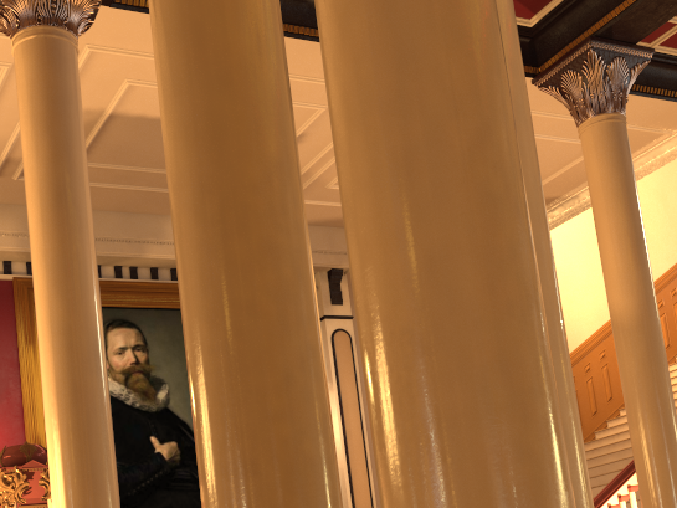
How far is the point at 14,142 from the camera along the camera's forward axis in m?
9.49

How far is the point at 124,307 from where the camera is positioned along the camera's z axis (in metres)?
11.3

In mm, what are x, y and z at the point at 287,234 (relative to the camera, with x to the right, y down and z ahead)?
(-128, -45, 2751)

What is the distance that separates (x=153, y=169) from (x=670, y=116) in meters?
5.02

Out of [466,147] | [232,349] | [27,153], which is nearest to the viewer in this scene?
[466,147]

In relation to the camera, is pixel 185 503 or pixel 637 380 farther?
pixel 185 503

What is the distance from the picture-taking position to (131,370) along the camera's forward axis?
11.1 meters

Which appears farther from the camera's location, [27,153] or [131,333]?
[131,333]

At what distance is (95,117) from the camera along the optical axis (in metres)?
9.35

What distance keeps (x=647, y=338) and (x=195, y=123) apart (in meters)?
5.79

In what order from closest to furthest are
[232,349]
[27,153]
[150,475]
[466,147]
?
[466,147]
[232,349]
[27,153]
[150,475]

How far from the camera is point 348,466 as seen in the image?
11838mm

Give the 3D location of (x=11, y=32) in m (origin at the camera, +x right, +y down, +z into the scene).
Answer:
(-1.86, -1.22, 6.43)

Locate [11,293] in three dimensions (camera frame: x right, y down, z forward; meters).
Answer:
(-3.23, 0.40, 10.80)

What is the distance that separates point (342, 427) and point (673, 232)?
6908mm

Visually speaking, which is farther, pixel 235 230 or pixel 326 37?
pixel 235 230

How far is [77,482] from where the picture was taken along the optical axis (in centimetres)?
548

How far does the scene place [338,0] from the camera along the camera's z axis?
7.06 ft

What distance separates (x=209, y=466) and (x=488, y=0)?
1212 mm

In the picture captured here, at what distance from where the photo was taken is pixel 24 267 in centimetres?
1100

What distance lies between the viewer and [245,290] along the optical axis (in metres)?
2.65

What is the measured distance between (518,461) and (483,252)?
0.37m

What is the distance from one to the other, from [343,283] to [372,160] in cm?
1067
